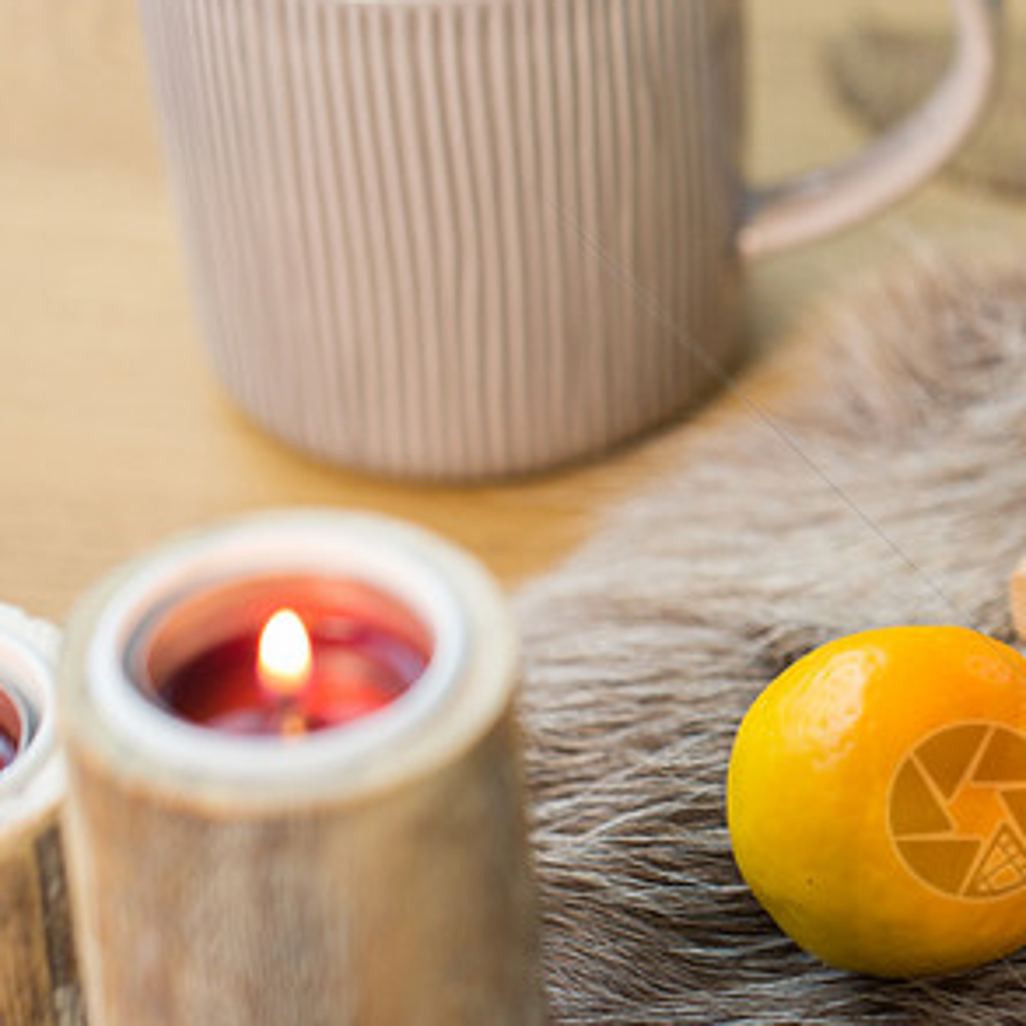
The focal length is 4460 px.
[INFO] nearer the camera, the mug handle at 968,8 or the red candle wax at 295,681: The red candle wax.
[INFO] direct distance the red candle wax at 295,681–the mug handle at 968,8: 26 cm.
